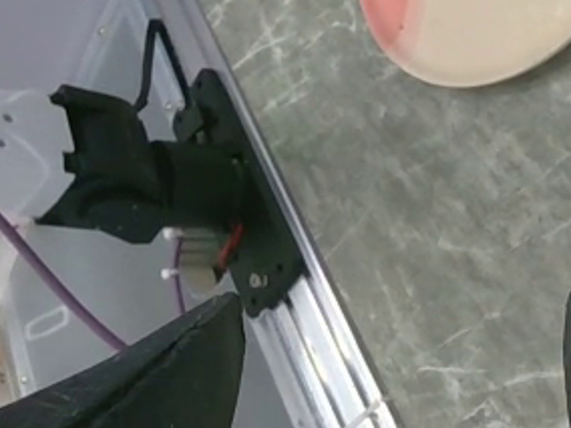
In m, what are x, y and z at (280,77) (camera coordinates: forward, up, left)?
(0.580, 0.099, 0.002)

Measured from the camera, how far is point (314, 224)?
543 mm

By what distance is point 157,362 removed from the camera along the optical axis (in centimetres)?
11.3

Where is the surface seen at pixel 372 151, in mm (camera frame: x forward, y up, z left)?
(496, 39, -55)

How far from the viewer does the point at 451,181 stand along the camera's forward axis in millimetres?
440

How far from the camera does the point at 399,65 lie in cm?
45.4

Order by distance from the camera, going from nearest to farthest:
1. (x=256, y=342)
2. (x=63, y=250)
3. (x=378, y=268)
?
(x=378, y=268)
(x=256, y=342)
(x=63, y=250)

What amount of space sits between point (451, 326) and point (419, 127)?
11.8 centimetres

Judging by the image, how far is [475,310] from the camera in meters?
0.424

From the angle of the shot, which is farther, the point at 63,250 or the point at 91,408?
the point at 63,250

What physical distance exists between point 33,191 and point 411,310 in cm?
23.1

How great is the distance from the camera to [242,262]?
594mm

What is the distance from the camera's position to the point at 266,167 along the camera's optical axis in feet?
1.922

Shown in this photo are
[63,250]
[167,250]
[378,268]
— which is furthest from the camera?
[63,250]

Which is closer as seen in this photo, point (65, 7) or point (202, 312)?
point (202, 312)

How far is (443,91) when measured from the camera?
44.8 cm

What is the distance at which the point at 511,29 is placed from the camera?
397 mm

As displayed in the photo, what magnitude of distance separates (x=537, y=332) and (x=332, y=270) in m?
0.170

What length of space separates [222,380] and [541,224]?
28.5 cm

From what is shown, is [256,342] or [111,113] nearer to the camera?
[111,113]

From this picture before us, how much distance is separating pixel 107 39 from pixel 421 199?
1.508ft

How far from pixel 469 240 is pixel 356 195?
10.0 cm

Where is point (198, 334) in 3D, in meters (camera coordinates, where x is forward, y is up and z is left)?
(0.128, -0.019, 0.013)
